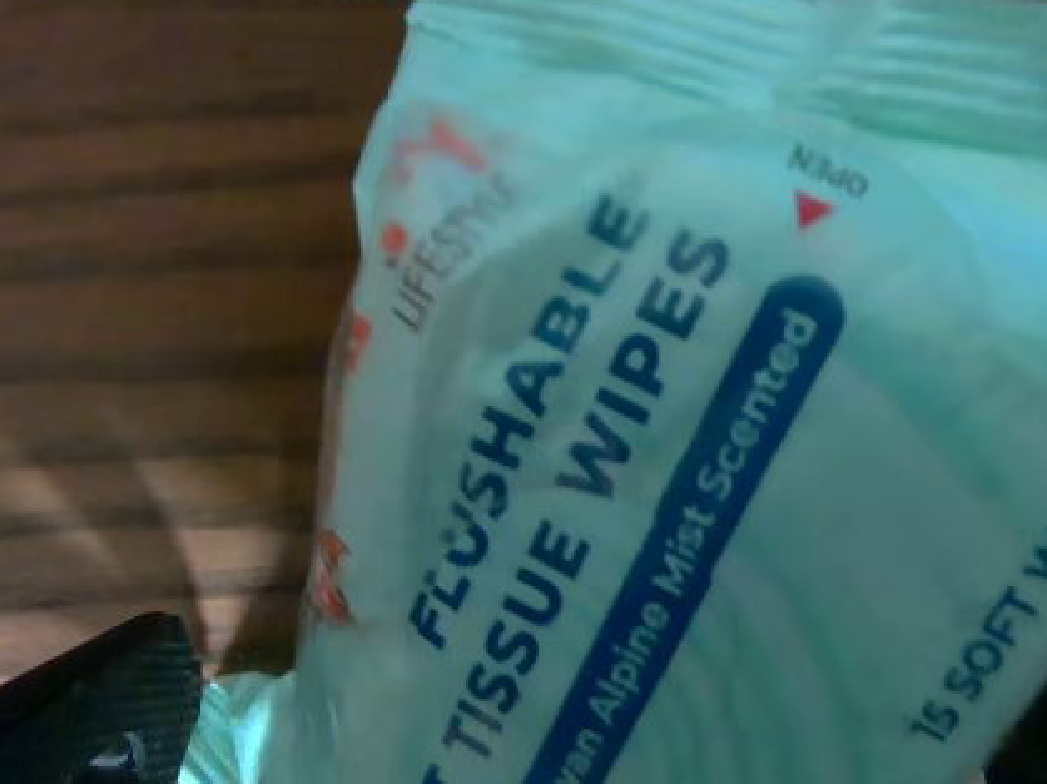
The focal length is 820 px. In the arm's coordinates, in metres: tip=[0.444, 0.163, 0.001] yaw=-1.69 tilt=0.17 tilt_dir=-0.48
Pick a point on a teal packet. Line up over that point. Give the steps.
Teal packet: pixel (860, 339)
Where the gripper would land: (571, 621)
Gap right in the picture: about 0.014 m
Gap up in the picture: about 0.048 m
Picture right, in the arm's axes = (cos(yaw), sin(yaw)) = (cos(-1.69), sin(-1.69)) = (-0.119, -0.993)
Picture up, in the arm's axes = (-sin(yaw), cos(yaw)) = (0.993, -0.119)
Move = gap right * picture right + gap up * picture up = 0.014 * (-0.119, -0.993) + 0.048 * (0.993, -0.119) = (0.046, -0.020) m
New position = tip + move = (0.444, 0.163) + (0.046, -0.020) = (0.490, 0.143) m
Distance to move = sqrt(0.046^2 + (-0.020)^2) = 0.050 m
Lined up before the move (within 0.02 m)? 0.050 >= 0.02, so no
